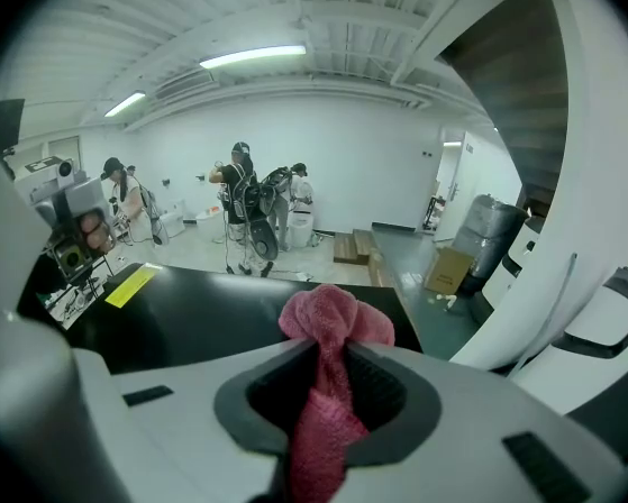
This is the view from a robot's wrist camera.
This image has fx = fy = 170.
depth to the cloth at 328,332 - 0.098 metres.
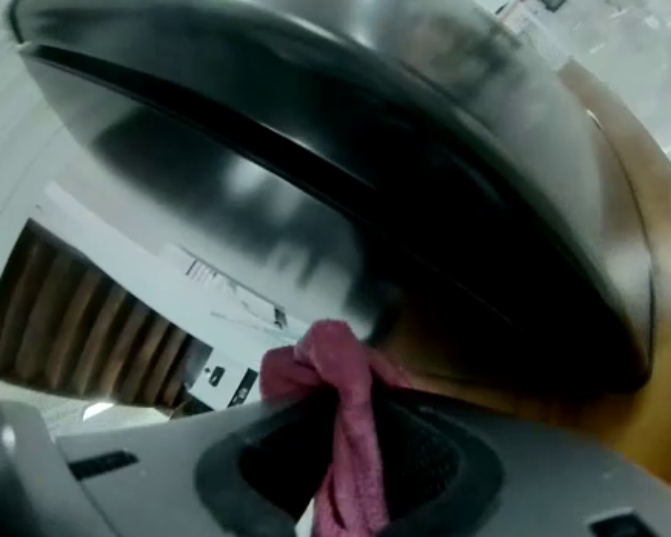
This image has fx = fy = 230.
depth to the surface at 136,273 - 0.954 metres.
